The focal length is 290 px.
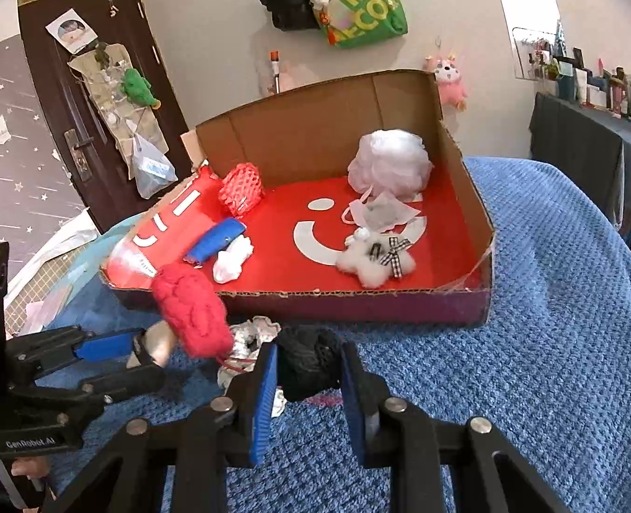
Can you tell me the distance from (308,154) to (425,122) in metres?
0.165

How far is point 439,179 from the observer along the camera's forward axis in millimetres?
294

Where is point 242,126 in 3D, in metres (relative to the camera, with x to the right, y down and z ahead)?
(-0.104, -0.191, 0.377)

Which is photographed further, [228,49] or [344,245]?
[228,49]

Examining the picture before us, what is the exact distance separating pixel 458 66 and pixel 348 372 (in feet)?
4.239

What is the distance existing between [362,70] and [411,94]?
97.0cm

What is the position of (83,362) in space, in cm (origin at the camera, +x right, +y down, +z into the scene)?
(-25.5, 11.2, 22.2)

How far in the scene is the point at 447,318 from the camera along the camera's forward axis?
0.522ft

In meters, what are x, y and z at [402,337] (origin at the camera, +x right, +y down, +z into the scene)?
(0.056, 0.051, 0.172)

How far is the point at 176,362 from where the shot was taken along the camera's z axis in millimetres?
201

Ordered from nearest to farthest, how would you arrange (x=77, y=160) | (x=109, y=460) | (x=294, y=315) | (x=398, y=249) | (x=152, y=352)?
(x=109, y=460)
(x=152, y=352)
(x=294, y=315)
(x=398, y=249)
(x=77, y=160)

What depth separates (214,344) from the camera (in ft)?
0.491

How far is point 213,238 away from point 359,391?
0.273m

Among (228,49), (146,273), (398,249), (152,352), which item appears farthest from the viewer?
(228,49)

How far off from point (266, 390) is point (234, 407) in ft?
0.051

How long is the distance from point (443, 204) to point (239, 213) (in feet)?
0.819

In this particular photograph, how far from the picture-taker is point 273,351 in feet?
0.360

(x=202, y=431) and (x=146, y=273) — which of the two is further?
(x=146, y=273)

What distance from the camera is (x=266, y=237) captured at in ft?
1.006

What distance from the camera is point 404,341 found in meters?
0.168

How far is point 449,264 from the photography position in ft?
0.671

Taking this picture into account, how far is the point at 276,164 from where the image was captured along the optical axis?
40.5 cm

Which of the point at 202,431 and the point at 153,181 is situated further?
the point at 153,181
